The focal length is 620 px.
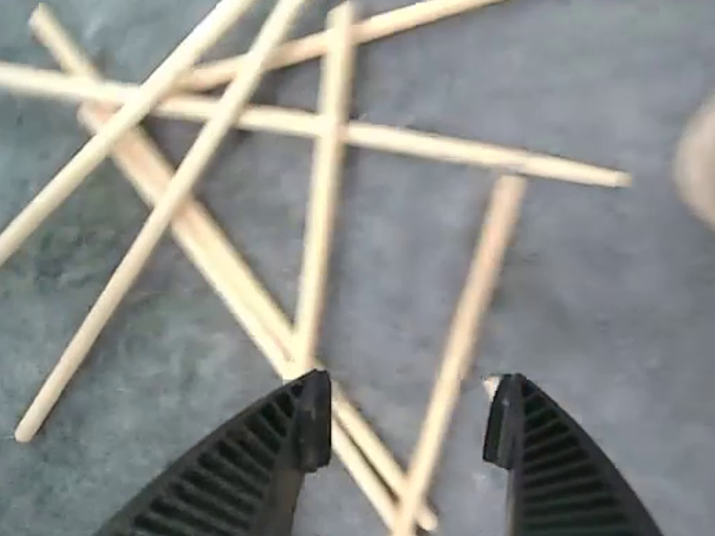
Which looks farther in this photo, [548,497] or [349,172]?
[349,172]

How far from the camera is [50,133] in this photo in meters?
0.203

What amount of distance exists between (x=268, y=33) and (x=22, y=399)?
14.1cm

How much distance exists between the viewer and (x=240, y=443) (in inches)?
4.32

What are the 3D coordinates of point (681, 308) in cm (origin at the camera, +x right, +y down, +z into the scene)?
(9.9, 1.2, 18.8)

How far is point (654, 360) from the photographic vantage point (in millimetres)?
190

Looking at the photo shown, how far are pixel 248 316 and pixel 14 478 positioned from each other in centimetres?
9.9

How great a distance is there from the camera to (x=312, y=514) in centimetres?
20.3

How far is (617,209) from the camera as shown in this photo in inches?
7.40

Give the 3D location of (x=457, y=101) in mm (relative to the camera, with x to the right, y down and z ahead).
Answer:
(31, -51, 192)

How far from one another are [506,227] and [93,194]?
0.422ft

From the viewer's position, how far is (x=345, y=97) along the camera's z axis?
0.195m

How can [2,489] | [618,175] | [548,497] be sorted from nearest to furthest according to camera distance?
[548,497], [618,175], [2,489]

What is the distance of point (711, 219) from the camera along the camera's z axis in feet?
0.603

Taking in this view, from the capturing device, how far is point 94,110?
19.7 cm

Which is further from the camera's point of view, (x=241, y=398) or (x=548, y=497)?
(x=241, y=398)

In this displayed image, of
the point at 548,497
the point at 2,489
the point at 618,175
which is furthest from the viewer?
the point at 2,489

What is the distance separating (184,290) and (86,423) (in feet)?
0.182

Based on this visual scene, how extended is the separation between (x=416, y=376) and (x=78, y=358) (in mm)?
109

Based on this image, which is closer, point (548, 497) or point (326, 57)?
point (548, 497)

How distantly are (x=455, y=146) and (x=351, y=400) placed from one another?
0.281 feet

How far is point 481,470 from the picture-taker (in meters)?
0.196

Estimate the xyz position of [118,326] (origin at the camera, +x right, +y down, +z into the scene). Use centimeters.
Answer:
(-7.6, 1.9, 20.2)
